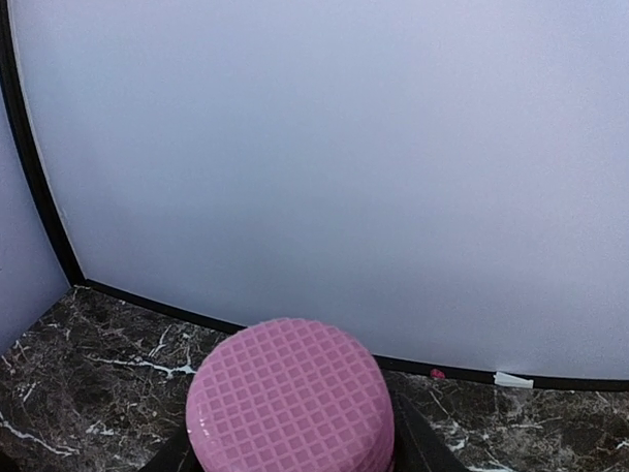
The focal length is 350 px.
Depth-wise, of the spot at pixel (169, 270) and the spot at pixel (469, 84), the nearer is the spot at pixel (469, 84).
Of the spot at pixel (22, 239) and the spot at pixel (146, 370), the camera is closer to the spot at pixel (146, 370).
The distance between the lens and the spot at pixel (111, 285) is 25 inches.
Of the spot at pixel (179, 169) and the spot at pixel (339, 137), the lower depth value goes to the spot at pixel (339, 137).
